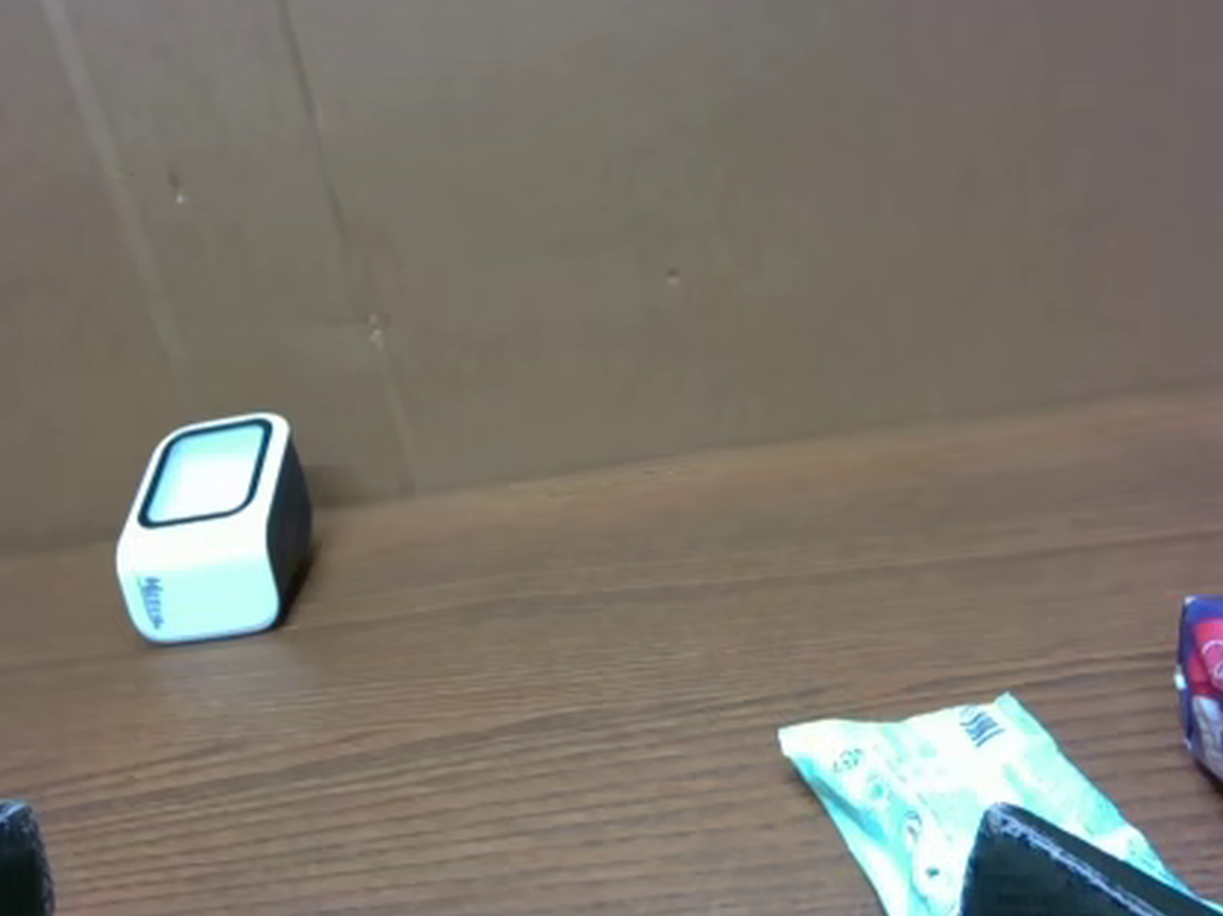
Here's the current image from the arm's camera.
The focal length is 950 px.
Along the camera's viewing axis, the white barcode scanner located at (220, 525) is 52 cm out.
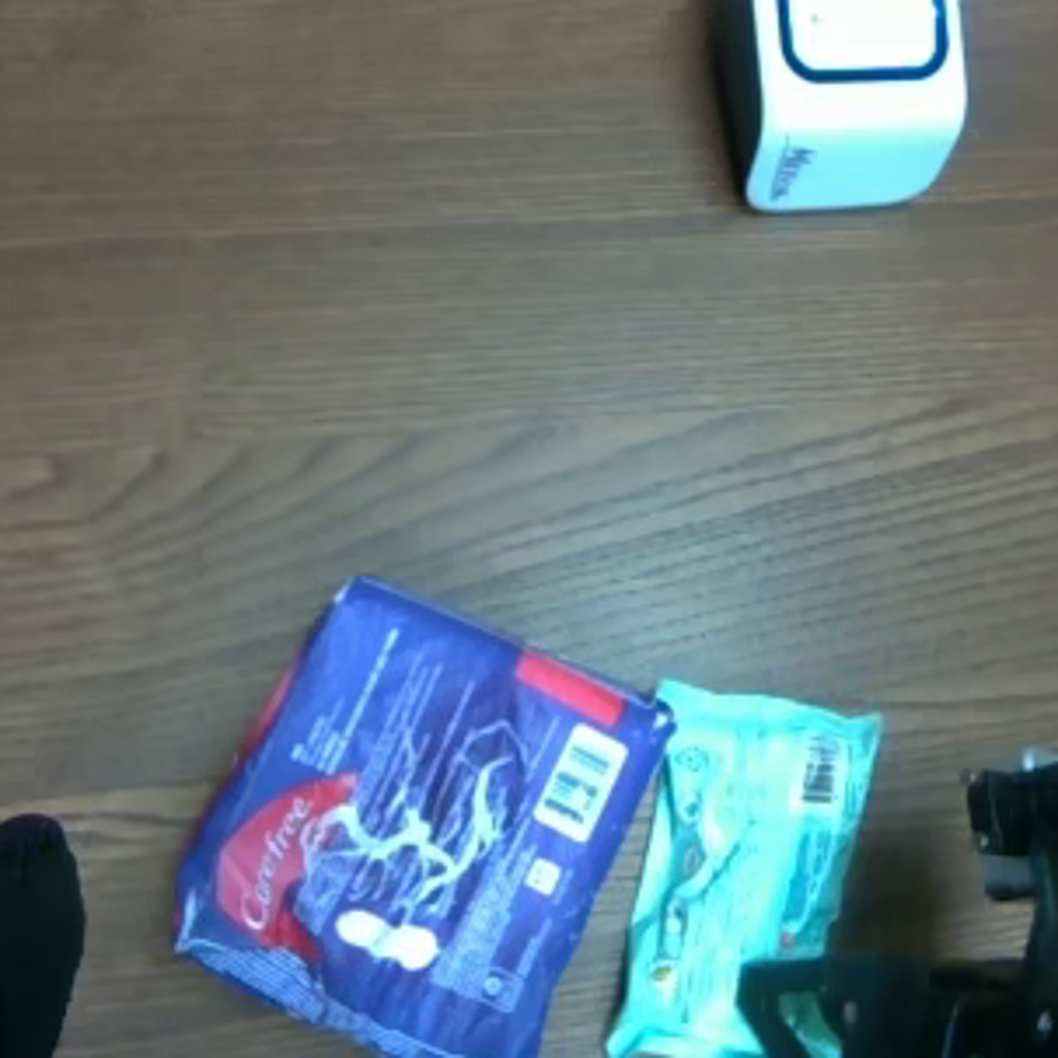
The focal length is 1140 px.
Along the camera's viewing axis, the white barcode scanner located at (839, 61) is 45 cm out.
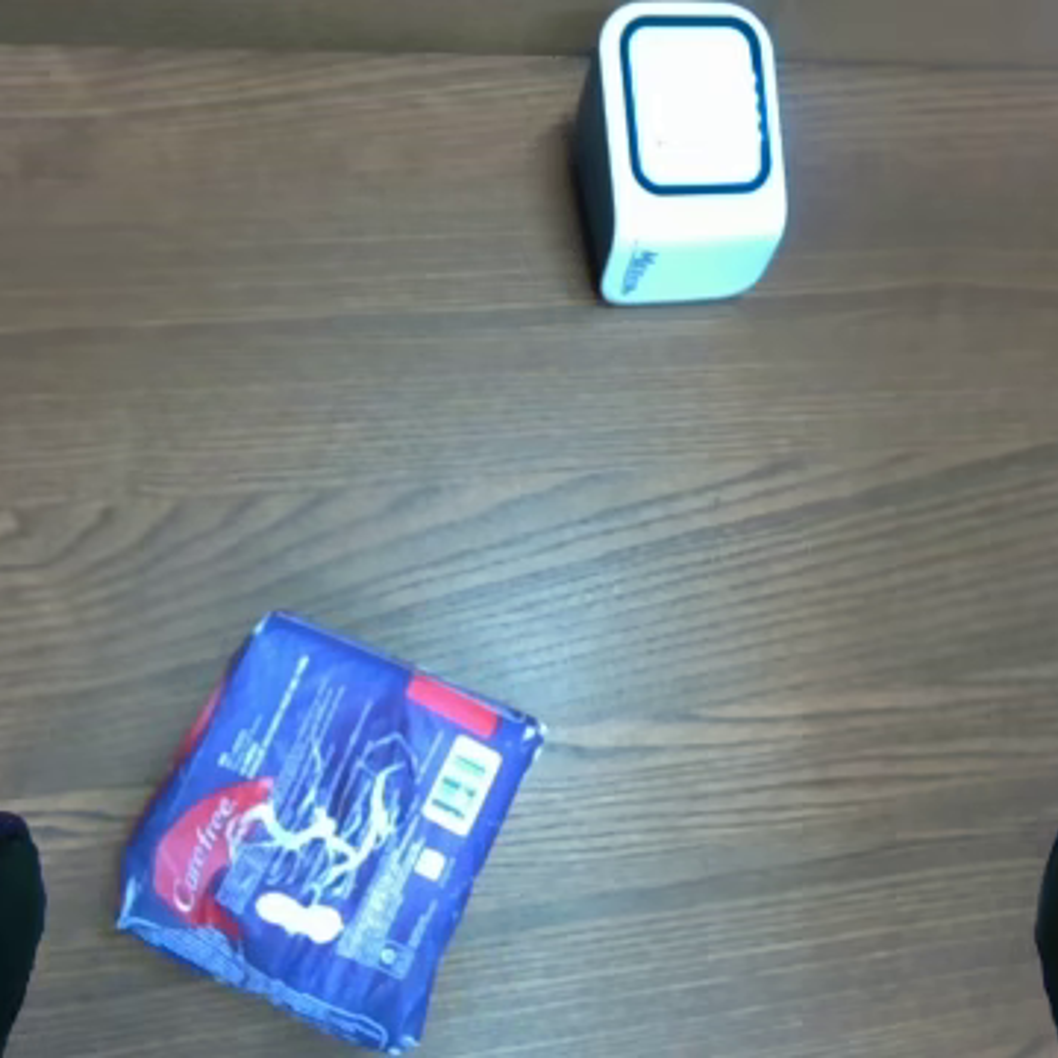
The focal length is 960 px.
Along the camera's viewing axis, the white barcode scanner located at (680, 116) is 45 cm out.
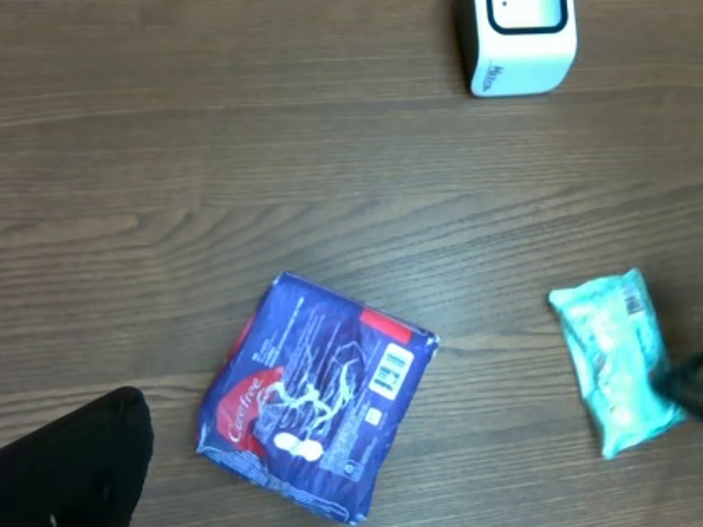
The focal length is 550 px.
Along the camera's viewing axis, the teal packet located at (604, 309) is 45 cm out.
